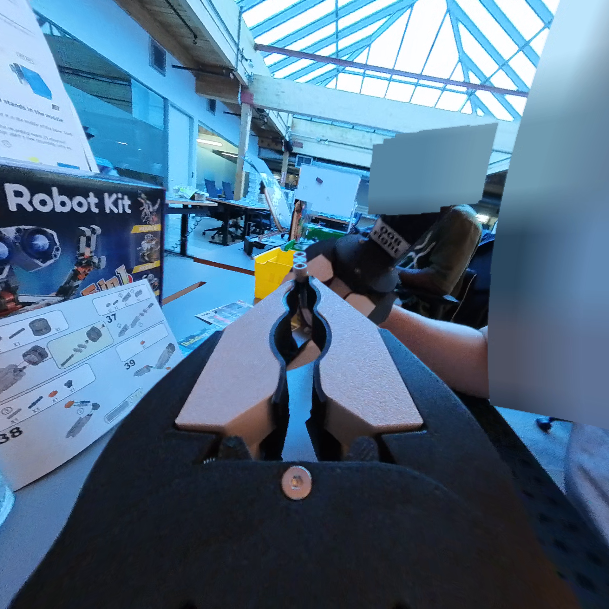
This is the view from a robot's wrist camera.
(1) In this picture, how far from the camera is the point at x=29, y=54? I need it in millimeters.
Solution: 293 millimeters
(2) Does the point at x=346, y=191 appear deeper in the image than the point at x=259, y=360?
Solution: yes
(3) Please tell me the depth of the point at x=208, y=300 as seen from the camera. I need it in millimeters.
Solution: 575 millimeters
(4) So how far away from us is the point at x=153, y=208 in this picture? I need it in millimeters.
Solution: 304 millimeters
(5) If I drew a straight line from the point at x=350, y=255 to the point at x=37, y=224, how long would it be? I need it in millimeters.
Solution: 255 millimeters
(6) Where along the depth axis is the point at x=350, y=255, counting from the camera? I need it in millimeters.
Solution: 244 millimeters
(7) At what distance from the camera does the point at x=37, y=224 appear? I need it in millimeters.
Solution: 198 millimeters
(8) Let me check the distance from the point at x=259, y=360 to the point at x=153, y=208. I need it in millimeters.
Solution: 306 millimeters
